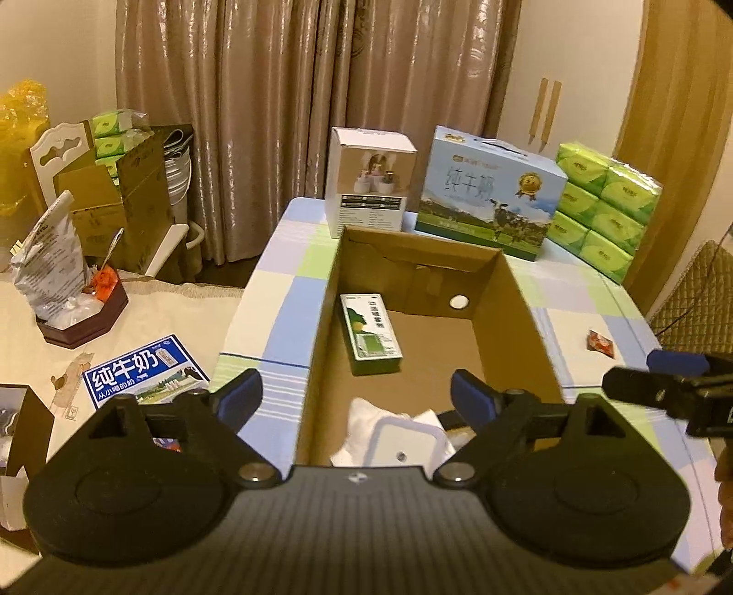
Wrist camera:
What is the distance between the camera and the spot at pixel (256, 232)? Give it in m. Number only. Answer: 1.712
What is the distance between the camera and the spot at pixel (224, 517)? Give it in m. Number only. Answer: 0.045
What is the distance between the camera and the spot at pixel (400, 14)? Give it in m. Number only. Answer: 1.053
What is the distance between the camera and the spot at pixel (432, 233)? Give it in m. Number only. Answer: 0.689
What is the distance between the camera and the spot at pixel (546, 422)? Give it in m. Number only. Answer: 0.080
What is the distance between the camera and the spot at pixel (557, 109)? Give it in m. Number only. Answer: 0.840
